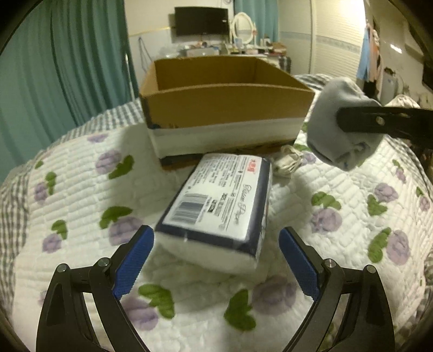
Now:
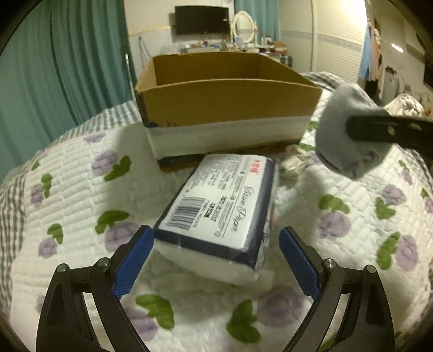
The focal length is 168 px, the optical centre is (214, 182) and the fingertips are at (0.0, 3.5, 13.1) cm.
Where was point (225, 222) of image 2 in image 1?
[228, 216]
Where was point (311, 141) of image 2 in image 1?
[305, 141]
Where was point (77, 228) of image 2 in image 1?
[82, 223]
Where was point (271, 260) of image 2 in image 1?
[266, 252]
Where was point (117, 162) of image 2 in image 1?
[120, 161]
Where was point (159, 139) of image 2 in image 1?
[161, 140]
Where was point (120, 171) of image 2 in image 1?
[124, 169]
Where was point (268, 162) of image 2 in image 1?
[263, 162]
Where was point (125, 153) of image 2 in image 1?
[128, 152]
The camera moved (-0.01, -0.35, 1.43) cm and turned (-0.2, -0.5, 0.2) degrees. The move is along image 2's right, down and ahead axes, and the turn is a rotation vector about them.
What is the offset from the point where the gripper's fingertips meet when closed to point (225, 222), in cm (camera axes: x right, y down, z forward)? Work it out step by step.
Same point in image 1: (228, 216)
Lens distortion: small
With the camera's turn undone = (228, 216) rotated by (0.2, 0.5, -0.2) degrees = (230, 215)
Shift in y = 215 - 222 = -7 px, too small to triangulate
Estimated depth ~ 10.7 cm
Right of the camera = (x - centre x) * depth / focal length = (225 - 214) * 10.7 / 168 = 0.7 cm
Down from the camera = (y - centre y) * depth / focal length = (222 - 182) * 10.7 / 168 = 2.5 cm
Offset = (right, down, depth) - fingertips = (0.7, 2.5, 10.7) - (0.0, 3.5, 13.1) = (0.7, -1.0, -2.4) cm
Between the fingers? maybe
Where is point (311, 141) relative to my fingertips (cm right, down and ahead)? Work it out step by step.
Same point in image 1: (305, 141)
Lens distortion: too large to triangulate
Estimated depth ~ 25.5 cm
Right of the camera ~ 17.1 cm
Down from the camera ~ -7.3 cm
Offset = (right, down, depth) - fingertips = (17.1, -7.3, 25.5) - (0.0, 3.5, 13.1) = (17.1, -10.8, 12.4) cm
Between the fingers? no
